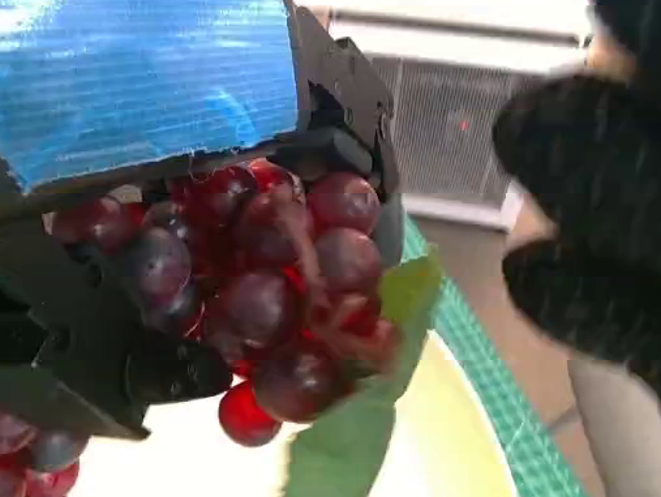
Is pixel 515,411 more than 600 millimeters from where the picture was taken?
No.

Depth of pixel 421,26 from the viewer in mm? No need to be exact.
1177

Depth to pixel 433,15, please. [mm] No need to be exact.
1127

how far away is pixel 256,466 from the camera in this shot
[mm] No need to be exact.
300

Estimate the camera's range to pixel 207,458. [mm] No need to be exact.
300

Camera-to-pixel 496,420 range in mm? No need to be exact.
342

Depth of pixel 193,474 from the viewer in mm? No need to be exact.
292

